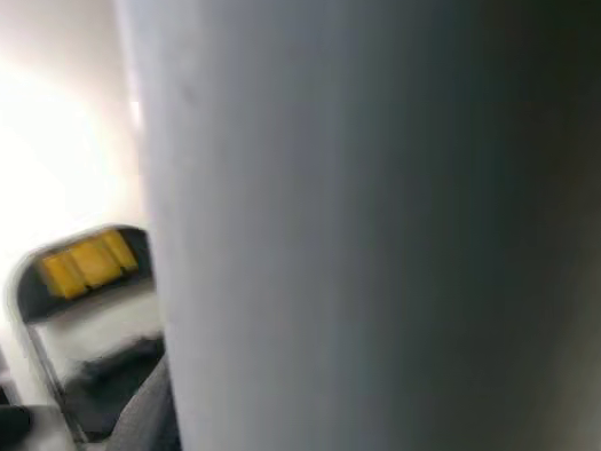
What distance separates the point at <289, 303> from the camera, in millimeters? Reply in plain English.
The point at <289, 303> has a depth from the camera of 69 mm.
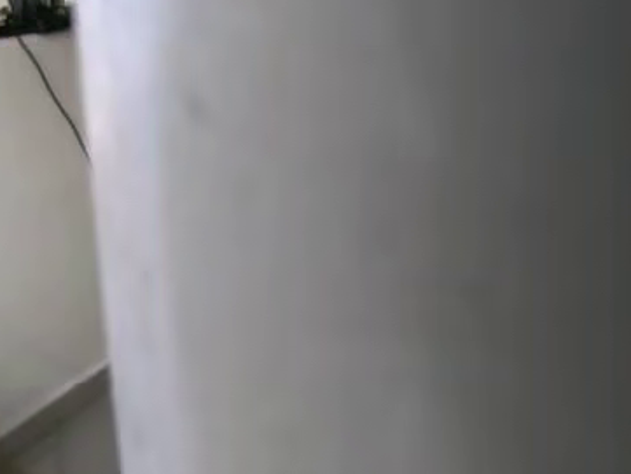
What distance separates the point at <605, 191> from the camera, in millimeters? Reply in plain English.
The point at <605, 191> has a depth from the camera of 48 mm.
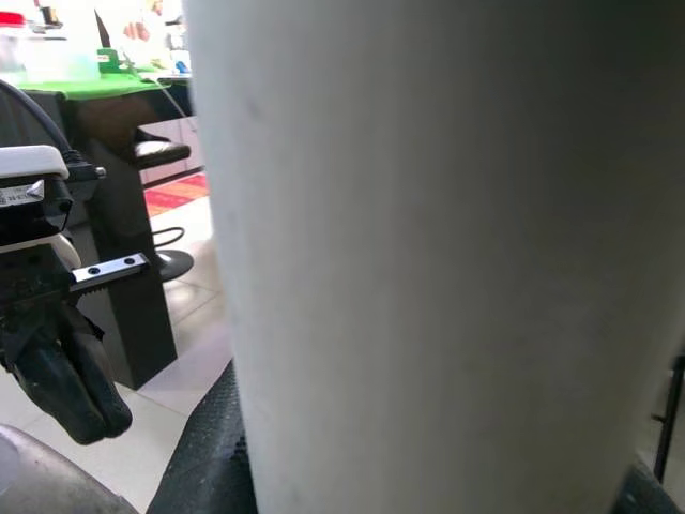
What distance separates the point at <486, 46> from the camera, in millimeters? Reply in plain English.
The point at <486, 46> has a depth from the camera of 41 mm.
